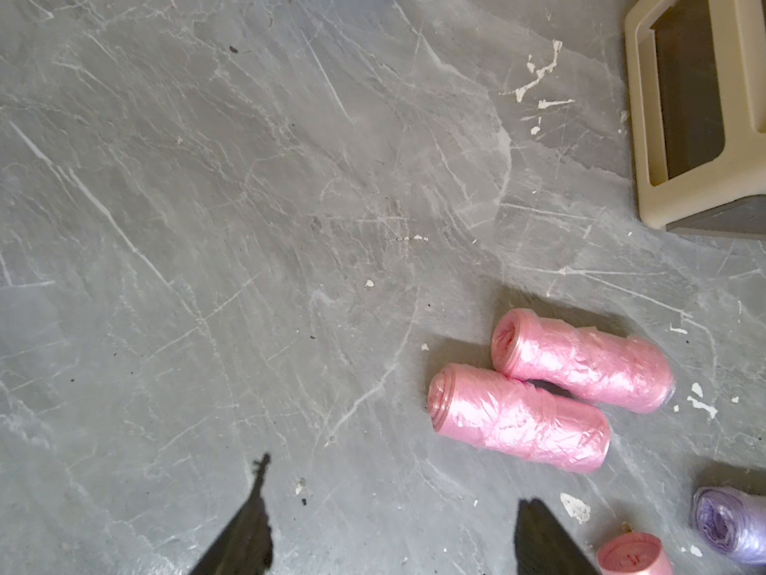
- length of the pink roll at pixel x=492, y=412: 10 cm
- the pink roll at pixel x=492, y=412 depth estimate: 24 cm
